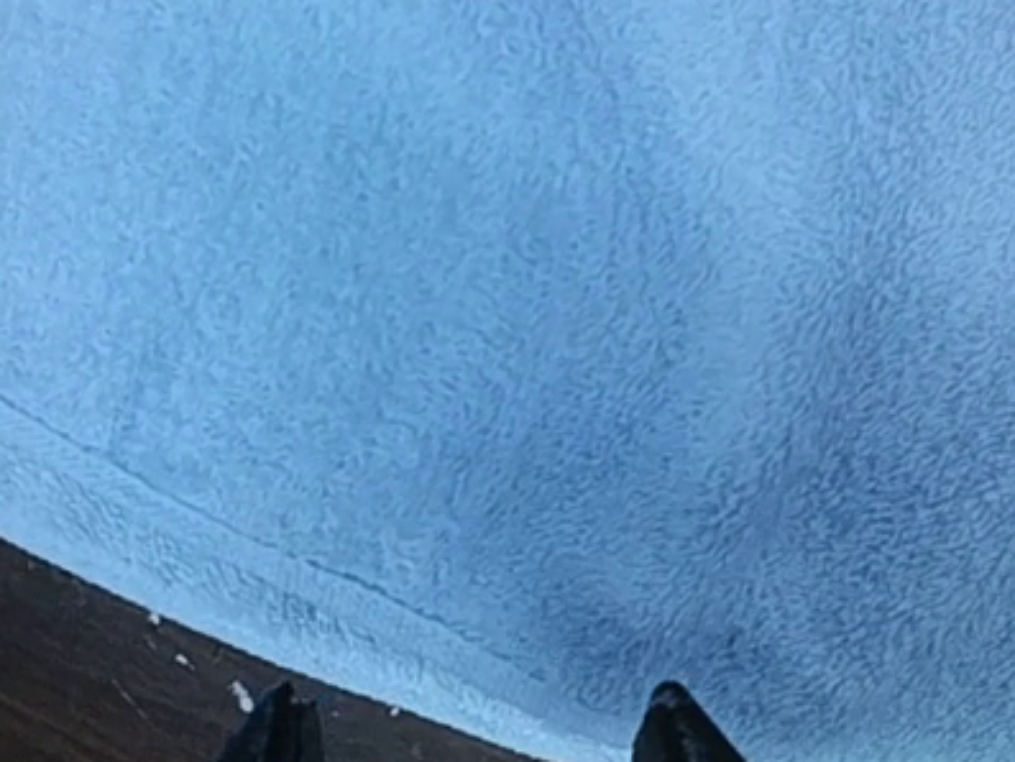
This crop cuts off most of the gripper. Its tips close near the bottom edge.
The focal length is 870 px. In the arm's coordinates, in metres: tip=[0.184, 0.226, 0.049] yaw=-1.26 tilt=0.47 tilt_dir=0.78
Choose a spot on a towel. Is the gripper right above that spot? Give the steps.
Towel: pixel (540, 185)
Spot straight below the gripper: (526, 613)
Error right in the picture ~ 0.003 m
Error up in the picture ~ 0.066 m
Picture right, in the arm's axes = (cos(yaw), sin(yaw)) = (cos(-1.26), sin(-1.26)) = (0.306, -0.952)
Picture up, in the arm's axes = (-sin(yaw), cos(yaw)) = (0.952, 0.306)
Move = error right * picture right + error up * picture up = 0.003 * (0.306, -0.952) + 0.066 * (0.952, 0.306) = (0.064, 0.017) m
Target = tip + move = (0.184, 0.226) + (0.064, 0.017) = (0.248, 0.243) m
Length of the move = sqrt(0.064**2 + 0.017**2) = 0.066 m
Lined up (within 0.02 m)? 0.066 >= 0.02, so no
